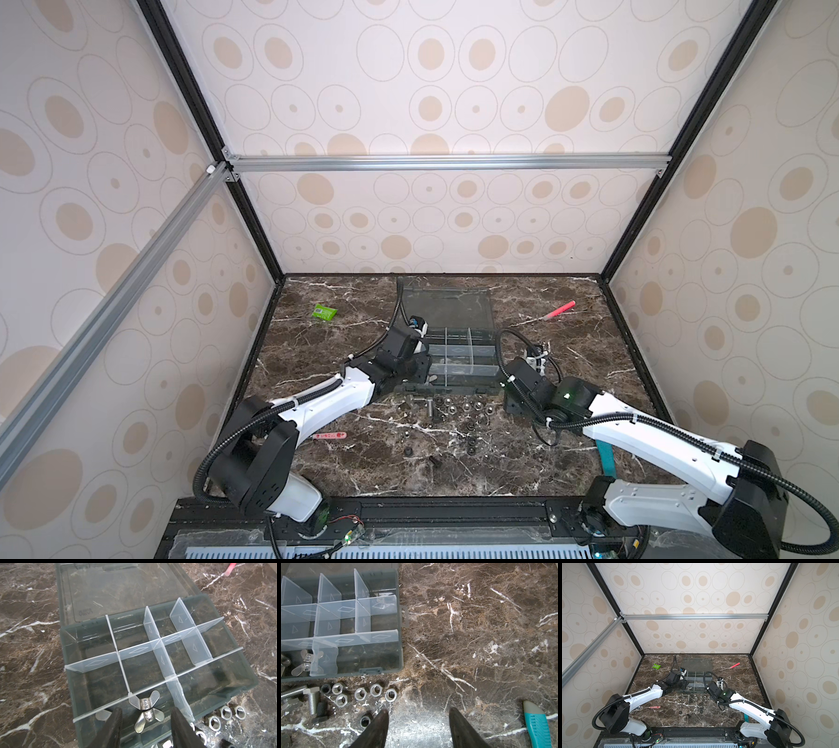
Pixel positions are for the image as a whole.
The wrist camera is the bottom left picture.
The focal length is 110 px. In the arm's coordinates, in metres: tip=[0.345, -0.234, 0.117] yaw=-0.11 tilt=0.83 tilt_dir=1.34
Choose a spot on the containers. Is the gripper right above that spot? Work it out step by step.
Containers: pixel (143, 664)
Where the gripper would land: (138, 705)
Offset right in the image ~ 0.011 m
Offset up in the image ~ 0.072 m
Image right, in the arm's axes = (cos(yaw), sin(yaw)) = (cos(-0.11), sin(-0.11)) = (0.994, -0.110)
Image up, in the arm's axes = (-sin(yaw), cos(yaw)) = (0.110, 0.994)
Move = offset right * image right + offset up * image up = 0.011 * (0.994, -0.110) + 0.072 * (0.110, 0.994) = (0.019, 0.070) m
Goal = tip + move = (0.345, -0.234) + (0.019, 0.070) = (0.364, -0.164) m
Distance to move = sqrt(0.019**2 + 0.070**2) = 0.073 m
Lined up (within 0.02 m)? 0.073 >= 0.02, so no
